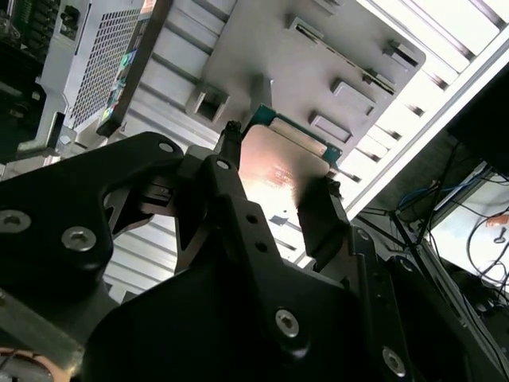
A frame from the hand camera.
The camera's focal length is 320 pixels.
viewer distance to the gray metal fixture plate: 14.5 inches
